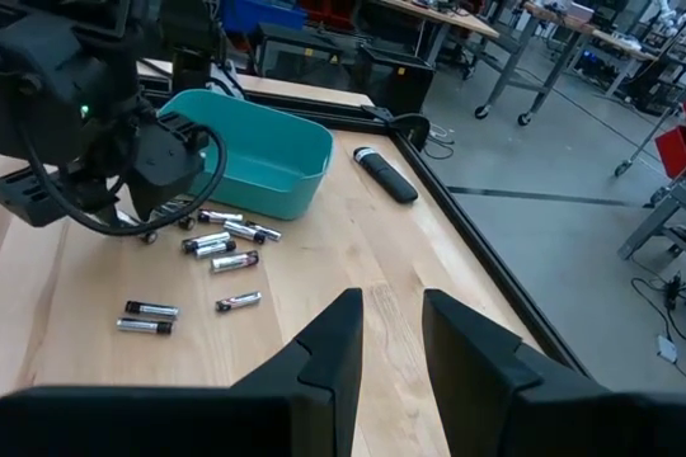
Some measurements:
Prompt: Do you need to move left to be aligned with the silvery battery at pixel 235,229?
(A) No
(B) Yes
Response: (B)

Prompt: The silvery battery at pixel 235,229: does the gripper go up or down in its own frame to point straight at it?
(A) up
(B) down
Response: (B)

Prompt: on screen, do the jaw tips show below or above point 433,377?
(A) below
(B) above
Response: (B)

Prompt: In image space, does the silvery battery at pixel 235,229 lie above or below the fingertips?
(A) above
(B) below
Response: (A)

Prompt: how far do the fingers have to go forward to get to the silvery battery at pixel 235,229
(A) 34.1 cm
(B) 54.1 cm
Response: (A)

